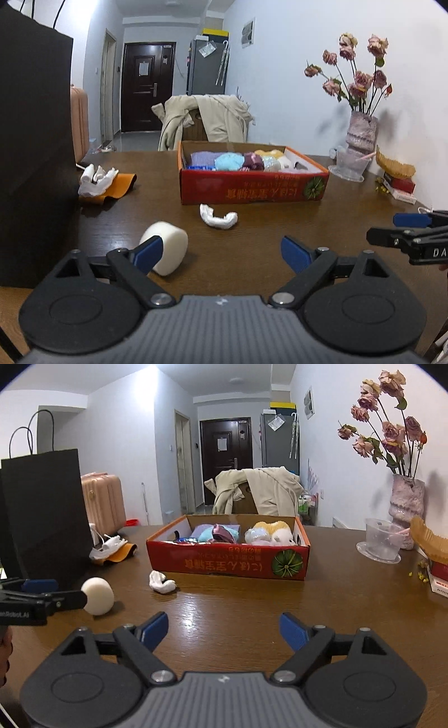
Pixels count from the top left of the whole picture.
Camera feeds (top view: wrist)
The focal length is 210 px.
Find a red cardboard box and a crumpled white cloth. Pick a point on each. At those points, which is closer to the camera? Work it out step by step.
Red cardboard box: at (252, 191), depth ≈ 40.0 cm
Crumpled white cloth: at (217, 221), depth ≈ 32.5 cm
Depths: 32.5 < 40.0
Closer: crumpled white cloth
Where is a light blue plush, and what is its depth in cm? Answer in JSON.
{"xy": [230, 162], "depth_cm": 46.4}
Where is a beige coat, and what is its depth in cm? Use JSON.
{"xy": [207, 120], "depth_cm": 117.1}
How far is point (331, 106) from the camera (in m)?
0.974
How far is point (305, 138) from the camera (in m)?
1.236
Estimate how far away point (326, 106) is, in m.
1.008
